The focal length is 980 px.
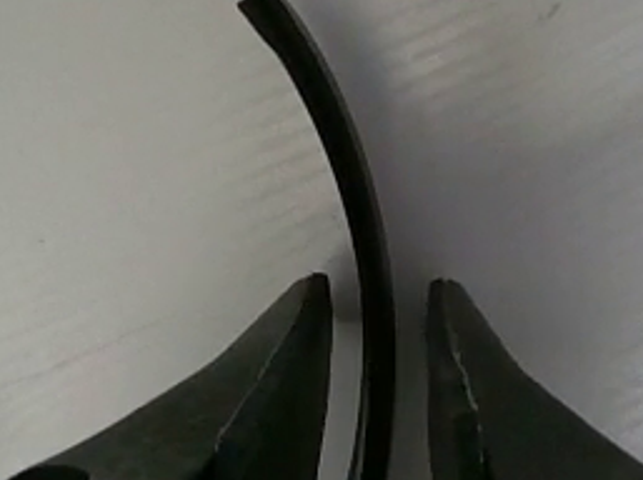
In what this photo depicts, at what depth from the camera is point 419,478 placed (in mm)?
154

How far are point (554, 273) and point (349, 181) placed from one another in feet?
0.111

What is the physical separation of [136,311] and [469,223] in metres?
0.055

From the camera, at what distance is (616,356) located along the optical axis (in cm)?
14.3

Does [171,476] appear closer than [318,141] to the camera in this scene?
Yes

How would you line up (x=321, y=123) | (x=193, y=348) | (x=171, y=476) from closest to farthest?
(x=171, y=476)
(x=321, y=123)
(x=193, y=348)

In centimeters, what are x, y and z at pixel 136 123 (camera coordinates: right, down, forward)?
(-2.8, -1.8, 15.5)

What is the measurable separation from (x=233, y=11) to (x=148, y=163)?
27 mm

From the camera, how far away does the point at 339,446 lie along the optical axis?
15.6cm

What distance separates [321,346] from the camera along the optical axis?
138mm

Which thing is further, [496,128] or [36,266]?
[36,266]

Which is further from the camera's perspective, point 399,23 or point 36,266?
point 36,266

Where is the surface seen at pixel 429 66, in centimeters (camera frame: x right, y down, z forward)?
(1.6, -2.6, 14.2)

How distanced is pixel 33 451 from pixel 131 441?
0.089 m

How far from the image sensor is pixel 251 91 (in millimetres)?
149

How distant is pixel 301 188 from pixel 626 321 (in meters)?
0.053

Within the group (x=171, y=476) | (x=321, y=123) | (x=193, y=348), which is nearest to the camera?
(x=171, y=476)

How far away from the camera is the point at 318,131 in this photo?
0.452 feet

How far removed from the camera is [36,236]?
162mm

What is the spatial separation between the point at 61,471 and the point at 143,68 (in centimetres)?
8.6

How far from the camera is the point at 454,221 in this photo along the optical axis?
5.73 inches

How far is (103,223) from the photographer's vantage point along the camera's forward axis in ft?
0.521

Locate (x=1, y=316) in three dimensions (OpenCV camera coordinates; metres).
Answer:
(-0.052, 0.012, 0.166)
